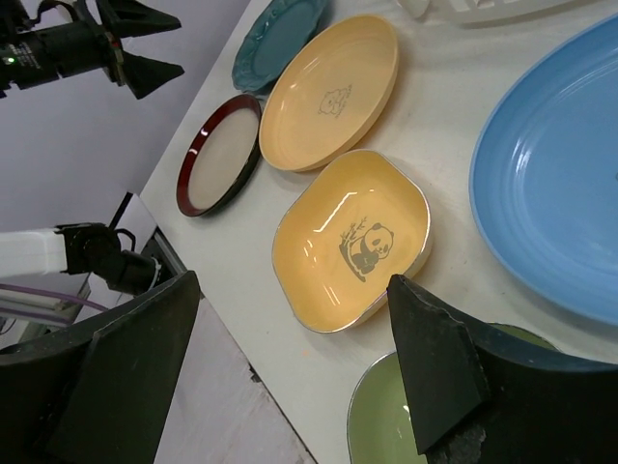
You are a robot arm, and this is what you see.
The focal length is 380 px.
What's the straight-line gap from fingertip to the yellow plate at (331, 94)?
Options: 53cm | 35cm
35cm

